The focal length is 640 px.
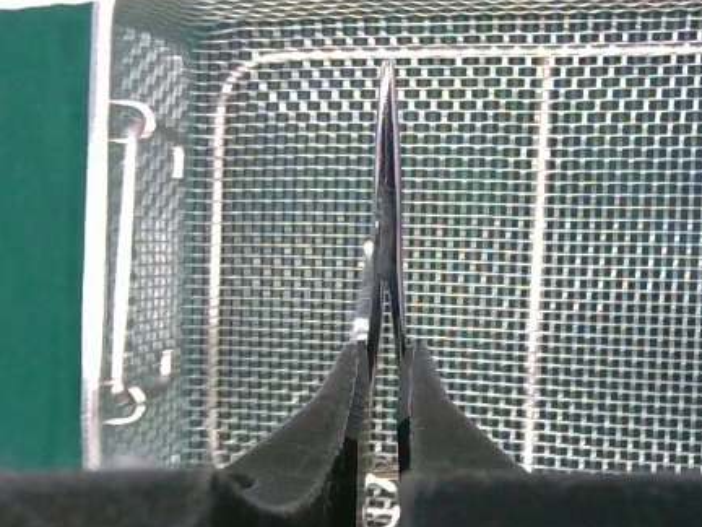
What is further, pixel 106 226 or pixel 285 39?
pixel 285 39

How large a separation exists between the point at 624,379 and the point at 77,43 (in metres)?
0.31

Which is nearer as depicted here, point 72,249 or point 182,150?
point 182,150

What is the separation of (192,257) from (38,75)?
0.408 ft

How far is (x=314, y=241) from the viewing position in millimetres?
300

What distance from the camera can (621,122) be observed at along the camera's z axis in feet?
0.87

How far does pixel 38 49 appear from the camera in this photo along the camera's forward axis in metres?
0.34

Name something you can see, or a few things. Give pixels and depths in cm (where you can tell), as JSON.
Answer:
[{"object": "tray", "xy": [103, 209], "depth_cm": 25.5}, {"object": "slim steel instrument", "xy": [387, 160]}]

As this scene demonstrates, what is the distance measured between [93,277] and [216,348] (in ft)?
0.25

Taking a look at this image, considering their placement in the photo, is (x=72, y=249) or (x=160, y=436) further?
(x=72, y=249)

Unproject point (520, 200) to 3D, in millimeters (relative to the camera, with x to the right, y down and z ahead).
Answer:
(75, -28, 275)

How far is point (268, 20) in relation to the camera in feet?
0.99

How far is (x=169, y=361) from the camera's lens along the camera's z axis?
0.29 metres

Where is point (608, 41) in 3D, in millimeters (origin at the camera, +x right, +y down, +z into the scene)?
(111, -96, 266)

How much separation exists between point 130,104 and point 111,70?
0.01m

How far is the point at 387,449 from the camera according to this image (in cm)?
28.9

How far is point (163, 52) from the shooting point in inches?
11.07

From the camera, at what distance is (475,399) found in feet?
0.92
